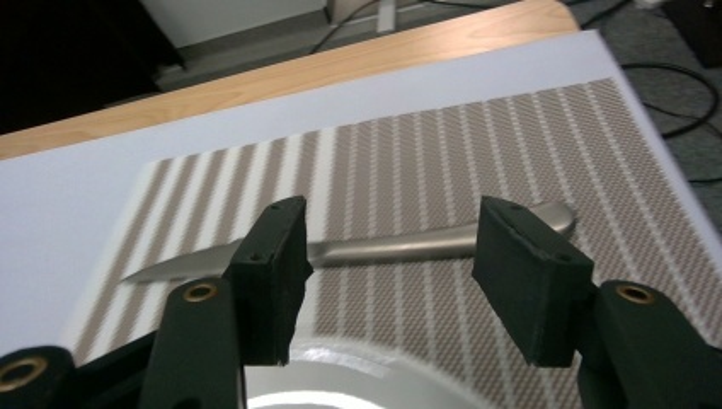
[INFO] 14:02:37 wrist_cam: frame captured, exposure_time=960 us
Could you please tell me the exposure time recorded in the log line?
The recorded exposure time is 960 us.

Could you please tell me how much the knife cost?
I'm sorry, but I can't tell the knife's price from a photo.

Let me know the depth of the surface at 627,137. [millimeters] Tell me briefly.
The depth of the surface at 627,137 is 175 mm.

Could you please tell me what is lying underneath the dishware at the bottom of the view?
A striped placemat is under it.

Which of the striped placemat seen at 426,154 or the silver knife seen at 409,247 is the shorter distance from the camera? Use a full sentence.
Checking the striped placemat seen at 426,154 against the silver knife seen at 409,247, the one with less depth is the silver knife.

For the log: distance between the striped placemat seen at 426,154 and the surface at 162,121? [millimeters] Use a full sentence.
Measured point to point, the striped placemat seen at 426,154 and the surface at 162,121 are 266 mm apart.

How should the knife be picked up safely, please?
By the handle, please, keeping clear of the blade.

